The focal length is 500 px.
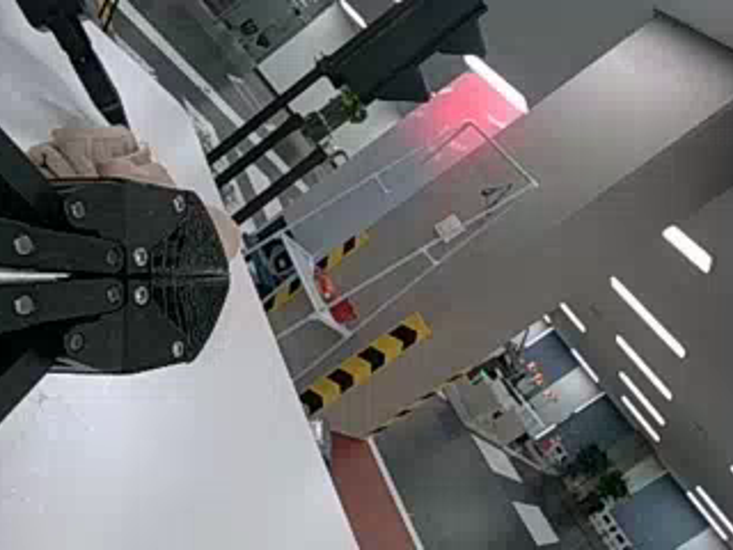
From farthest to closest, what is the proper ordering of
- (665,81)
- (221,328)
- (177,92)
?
(177,92)
(665,81)
(221,328)

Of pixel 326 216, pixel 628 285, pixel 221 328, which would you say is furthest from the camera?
pixel 628 285

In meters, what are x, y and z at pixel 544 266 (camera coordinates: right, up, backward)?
(0.892, 0.040, -2.446)

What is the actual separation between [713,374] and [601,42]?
13.322 feet

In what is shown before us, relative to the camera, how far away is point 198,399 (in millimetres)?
444

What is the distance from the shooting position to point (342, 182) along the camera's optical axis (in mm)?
3009

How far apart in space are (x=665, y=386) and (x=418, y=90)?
6.973m

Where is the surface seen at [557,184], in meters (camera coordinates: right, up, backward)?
(0.912, 0.431, -2.315)

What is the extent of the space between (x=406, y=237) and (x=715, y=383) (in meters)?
4.778

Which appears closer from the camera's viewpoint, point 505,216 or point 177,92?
point 505,216

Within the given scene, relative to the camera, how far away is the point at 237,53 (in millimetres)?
9442

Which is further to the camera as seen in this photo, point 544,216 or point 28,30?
point 544,216

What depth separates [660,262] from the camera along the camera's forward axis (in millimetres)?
4573

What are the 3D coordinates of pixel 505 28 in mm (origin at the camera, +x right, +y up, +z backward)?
(1235, 2192, -4328)

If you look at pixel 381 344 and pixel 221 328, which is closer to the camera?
pixel 221 328

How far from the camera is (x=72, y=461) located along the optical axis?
0.298 meters

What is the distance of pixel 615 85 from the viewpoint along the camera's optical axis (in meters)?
2.391

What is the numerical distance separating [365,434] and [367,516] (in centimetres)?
56.0

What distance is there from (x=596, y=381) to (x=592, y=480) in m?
2.638

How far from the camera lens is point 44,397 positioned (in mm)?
310

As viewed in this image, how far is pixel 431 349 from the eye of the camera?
257.1 cm

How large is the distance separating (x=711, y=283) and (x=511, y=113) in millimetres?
2506

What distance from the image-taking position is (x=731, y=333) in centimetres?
413.3
